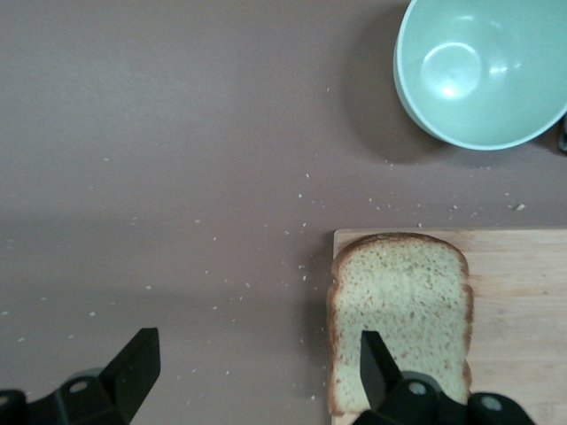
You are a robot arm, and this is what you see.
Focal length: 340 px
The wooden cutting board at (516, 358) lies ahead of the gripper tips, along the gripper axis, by 11 cm.
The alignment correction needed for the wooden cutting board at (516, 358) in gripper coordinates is 20 cm to the right and 7 cm down.
